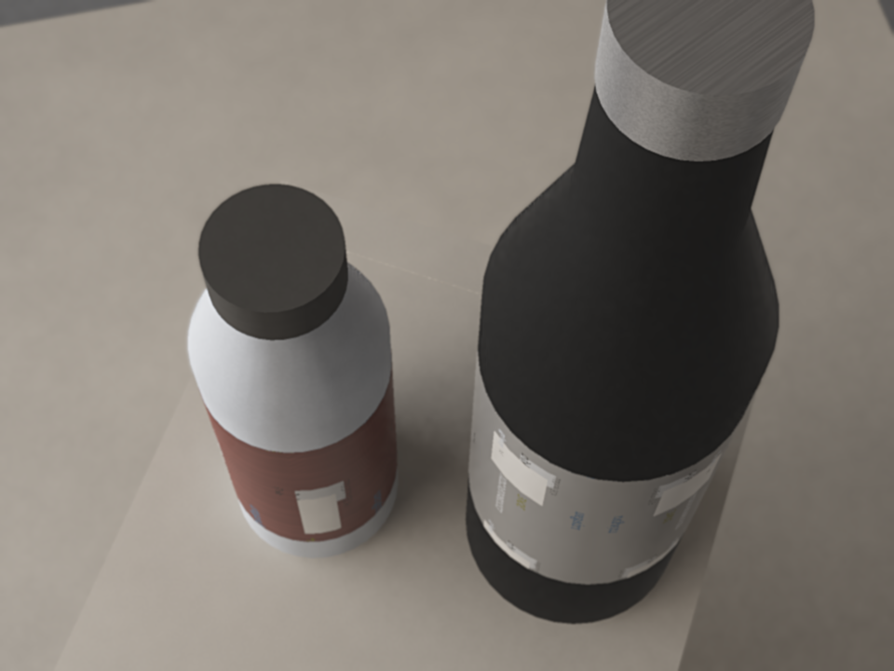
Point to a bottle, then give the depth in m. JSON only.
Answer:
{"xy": [295, 372], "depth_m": 0.315}

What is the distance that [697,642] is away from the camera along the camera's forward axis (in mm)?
803

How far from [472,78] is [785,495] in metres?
0.337

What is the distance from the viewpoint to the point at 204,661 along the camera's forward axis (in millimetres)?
401

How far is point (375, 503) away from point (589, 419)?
5.08 inches

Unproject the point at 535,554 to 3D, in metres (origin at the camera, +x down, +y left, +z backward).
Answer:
(0.054, -0.022, -0.360)

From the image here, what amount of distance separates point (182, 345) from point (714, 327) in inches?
25.41

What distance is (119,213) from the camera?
3.002 ft

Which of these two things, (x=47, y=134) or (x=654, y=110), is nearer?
(x=654, y=110)

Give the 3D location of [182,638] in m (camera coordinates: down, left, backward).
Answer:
(0.083, 0.073, -0.403)

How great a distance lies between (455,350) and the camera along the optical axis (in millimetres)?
442

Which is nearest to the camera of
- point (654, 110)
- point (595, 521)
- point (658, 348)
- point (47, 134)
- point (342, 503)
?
point (654, 110)

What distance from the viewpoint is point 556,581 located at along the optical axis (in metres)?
0.373

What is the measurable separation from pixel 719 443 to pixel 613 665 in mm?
120

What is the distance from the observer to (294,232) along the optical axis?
11.82 inches

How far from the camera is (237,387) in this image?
1.052ft

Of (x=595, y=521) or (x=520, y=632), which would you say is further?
(x=520, y=632)

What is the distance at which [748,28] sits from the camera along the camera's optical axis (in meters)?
0.210
